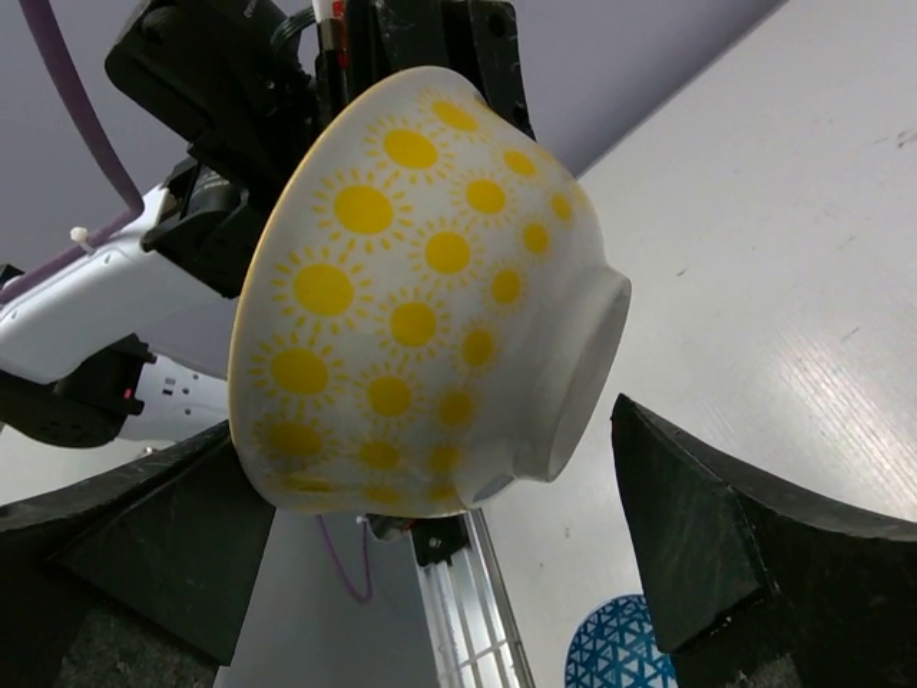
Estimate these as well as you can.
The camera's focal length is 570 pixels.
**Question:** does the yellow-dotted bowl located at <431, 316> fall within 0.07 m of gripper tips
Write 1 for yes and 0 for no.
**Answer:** 1

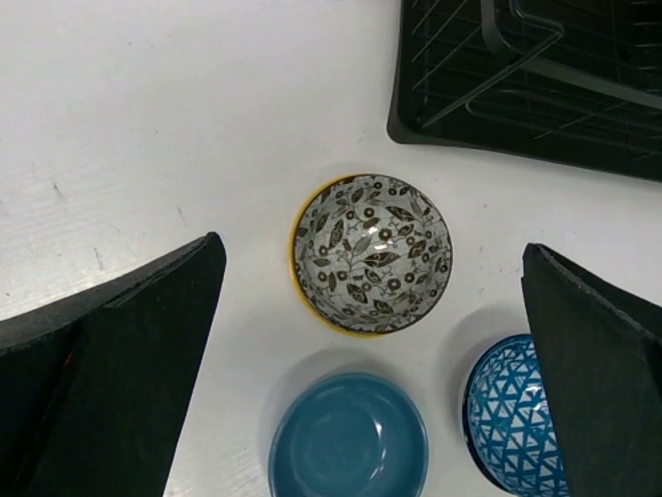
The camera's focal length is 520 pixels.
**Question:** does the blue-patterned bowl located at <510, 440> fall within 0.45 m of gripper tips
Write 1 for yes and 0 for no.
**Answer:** 1

